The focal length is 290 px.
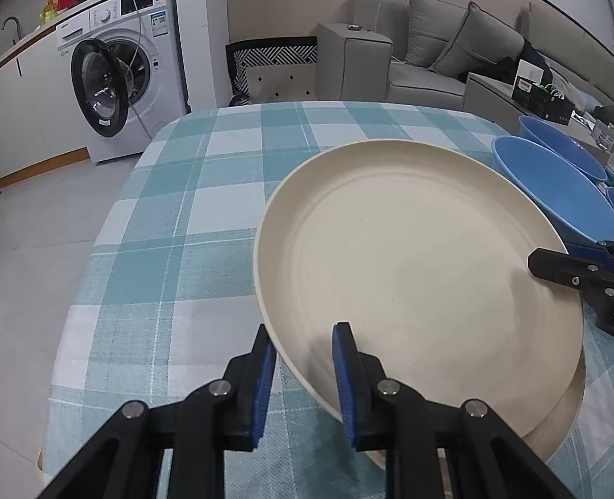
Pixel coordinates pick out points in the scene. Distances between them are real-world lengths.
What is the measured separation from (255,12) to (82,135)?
1.167m

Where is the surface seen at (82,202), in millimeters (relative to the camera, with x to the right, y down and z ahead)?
(-1047, -225, 1047)

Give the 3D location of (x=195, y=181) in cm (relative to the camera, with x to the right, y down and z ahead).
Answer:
(-12.9, -7.9, 31.4)

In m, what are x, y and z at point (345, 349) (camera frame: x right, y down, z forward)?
(0.014, 0.035, 0.097)

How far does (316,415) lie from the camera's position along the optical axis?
0.155 meters

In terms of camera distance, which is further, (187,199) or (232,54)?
(232,54)

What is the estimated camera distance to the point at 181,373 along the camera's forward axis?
0.554 feet

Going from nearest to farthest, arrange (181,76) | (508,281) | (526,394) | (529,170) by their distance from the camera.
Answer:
(526,394)
(508,281)
(529,170)
(181,76)

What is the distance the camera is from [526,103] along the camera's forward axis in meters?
0.518

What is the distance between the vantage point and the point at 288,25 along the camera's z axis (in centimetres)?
132.2

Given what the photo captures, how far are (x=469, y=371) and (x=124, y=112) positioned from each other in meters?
1.238

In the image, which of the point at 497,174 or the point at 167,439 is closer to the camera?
the point at 167,439

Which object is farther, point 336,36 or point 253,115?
point 336,36

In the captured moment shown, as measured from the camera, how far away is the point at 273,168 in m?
0.331

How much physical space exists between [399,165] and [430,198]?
33 mm

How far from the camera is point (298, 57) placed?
1.466 m

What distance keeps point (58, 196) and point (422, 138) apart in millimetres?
1648

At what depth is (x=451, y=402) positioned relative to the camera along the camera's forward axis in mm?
111

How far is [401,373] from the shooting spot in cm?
12.2

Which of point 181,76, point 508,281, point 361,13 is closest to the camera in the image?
point 508,281

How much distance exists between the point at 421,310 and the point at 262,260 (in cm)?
8.4

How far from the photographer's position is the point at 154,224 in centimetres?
26.6

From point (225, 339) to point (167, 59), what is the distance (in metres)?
1.276
